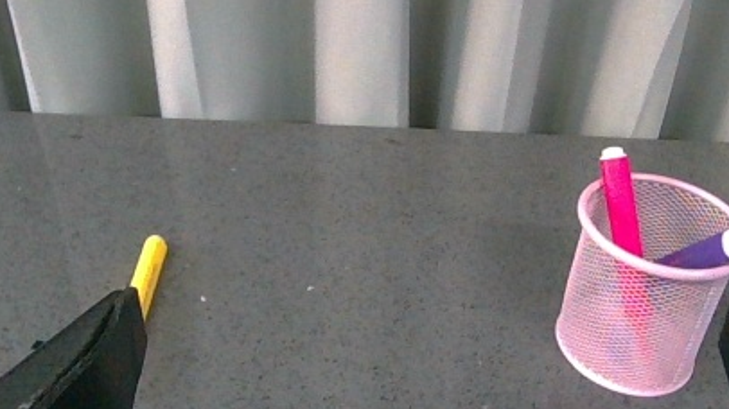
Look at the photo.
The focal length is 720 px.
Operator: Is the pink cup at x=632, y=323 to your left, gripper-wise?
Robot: no
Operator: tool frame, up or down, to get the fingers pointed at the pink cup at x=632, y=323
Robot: Down.
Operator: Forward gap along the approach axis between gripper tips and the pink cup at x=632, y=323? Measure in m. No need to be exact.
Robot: 0.21 m forward.
